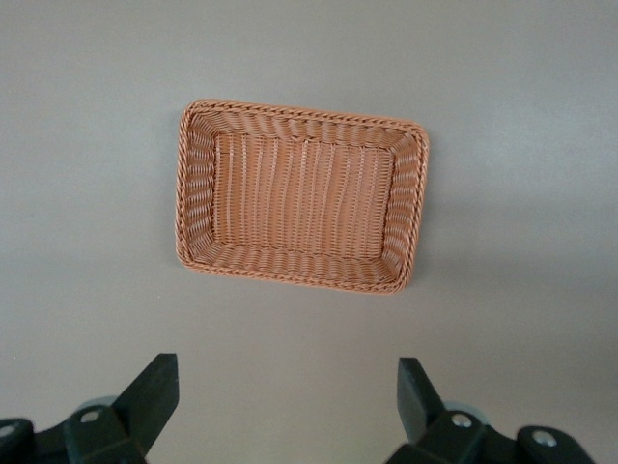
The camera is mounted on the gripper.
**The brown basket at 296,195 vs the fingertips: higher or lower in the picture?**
Higher.

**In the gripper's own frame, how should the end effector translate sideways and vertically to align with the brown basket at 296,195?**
14 mm left, 88 mm up.

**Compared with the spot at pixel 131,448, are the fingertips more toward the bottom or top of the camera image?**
Top.

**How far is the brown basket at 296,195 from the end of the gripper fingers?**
436 mm.

